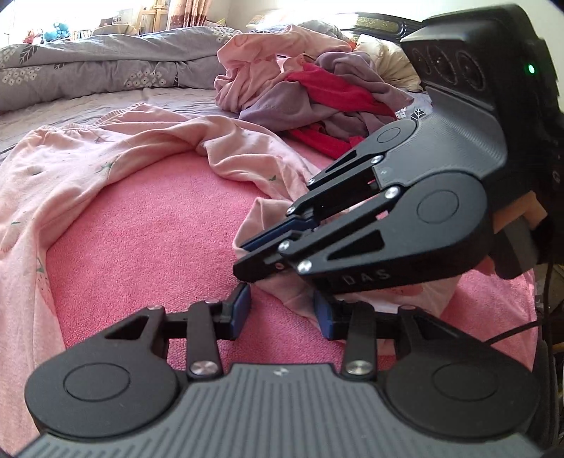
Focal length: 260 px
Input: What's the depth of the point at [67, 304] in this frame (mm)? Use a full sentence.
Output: Measured from the camera, the point at [67, 304] is 111 millimetres away.
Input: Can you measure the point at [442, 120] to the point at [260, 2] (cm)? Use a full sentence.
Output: The direct distance between the point at [442, 120] and the point at [260, 2] works out to 233.5 centimetres.
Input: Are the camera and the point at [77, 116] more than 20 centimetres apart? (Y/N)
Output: Y.
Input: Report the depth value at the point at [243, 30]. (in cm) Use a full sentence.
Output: The point at [243, 30] lies at roughly 176.3 centimetres from the camera.
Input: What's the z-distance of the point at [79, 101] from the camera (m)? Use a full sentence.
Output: From where the picture was taken, the point at [79, 101] is about 0.495 metres away.
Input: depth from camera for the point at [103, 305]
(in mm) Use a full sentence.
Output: The point at [103, 305] lies at roughly 120 millimetres from the camera.
